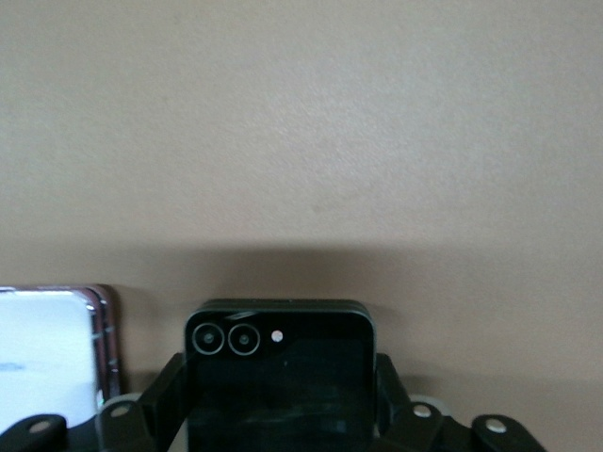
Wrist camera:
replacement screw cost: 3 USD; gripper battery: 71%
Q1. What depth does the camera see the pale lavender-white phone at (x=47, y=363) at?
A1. 139mm

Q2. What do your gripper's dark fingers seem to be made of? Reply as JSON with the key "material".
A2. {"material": "plastic"}

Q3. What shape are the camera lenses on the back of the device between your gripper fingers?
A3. round

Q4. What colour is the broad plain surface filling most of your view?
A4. beige

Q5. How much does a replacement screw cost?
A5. 3 USD

